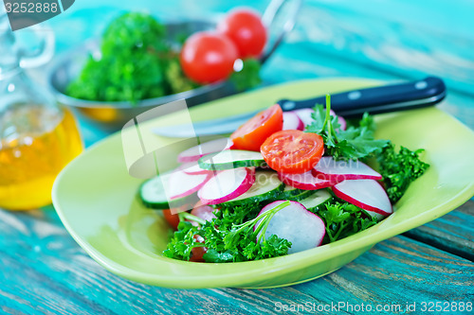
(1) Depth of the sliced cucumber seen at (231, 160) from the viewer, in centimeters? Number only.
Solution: 41.6
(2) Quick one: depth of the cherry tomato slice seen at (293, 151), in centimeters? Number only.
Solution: 40.4
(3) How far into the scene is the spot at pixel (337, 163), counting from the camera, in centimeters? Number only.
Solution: 42.2
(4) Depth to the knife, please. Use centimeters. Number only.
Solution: 48.6
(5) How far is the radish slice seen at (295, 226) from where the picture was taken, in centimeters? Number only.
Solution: 39.6
